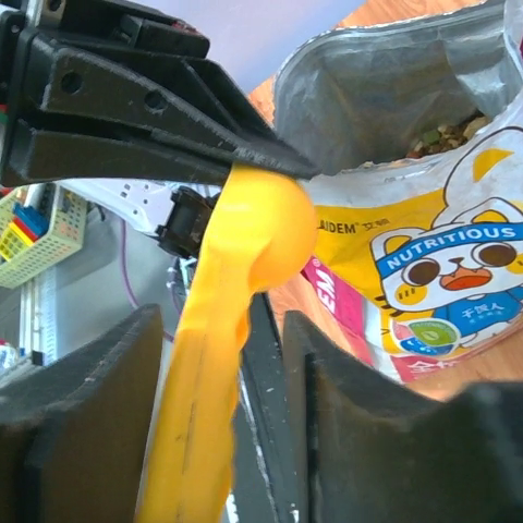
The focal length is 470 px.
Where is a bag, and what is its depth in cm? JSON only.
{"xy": [466, 233], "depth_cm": 29.8}
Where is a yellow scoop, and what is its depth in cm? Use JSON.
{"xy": [262, 233], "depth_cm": 19.1}
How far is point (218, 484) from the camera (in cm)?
12.4
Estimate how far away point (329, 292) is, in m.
0.43
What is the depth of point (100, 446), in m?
0.09
